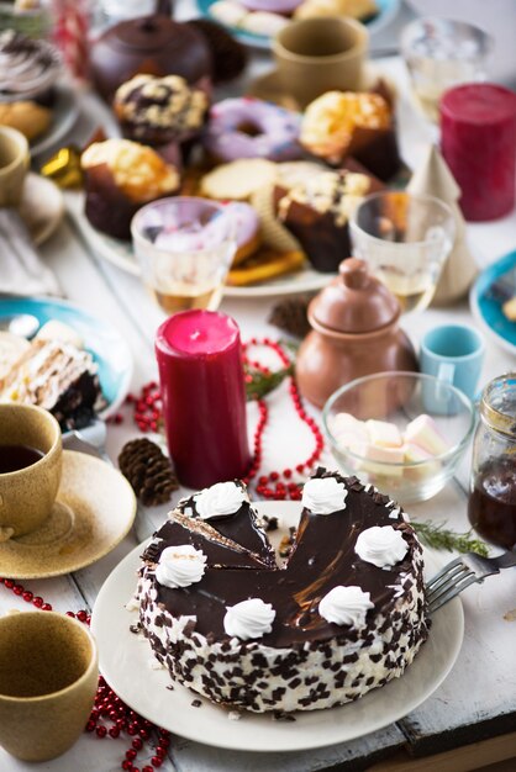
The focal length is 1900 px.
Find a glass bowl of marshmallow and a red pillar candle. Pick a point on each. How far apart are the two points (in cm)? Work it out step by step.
Glass bowl of marshmallow: pixel (399, 432), depth ≈ 157.3 cm
Red pillar candle: pixel (204, 396), depth ≈ 153.1 cm
Difference in the image plane ≈ 16.3 cm
Depth difference = 157.3 − 153.1 = 4.2 cm
Total distance = √(difference in the image plane² + depth difference²) = √(16.3² + 4.2²) = 16.8 cm
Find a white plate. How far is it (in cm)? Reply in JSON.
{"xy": [258, 728], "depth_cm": 133.2}
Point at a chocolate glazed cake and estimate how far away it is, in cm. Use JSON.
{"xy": [285, 604], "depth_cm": 135.2}
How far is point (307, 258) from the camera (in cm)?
181.2
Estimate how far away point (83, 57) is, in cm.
214.6
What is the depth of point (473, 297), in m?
1.738
